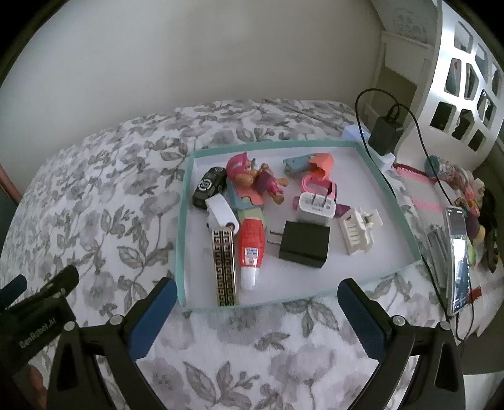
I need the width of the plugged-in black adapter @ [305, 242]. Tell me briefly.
About 5.1 cm.

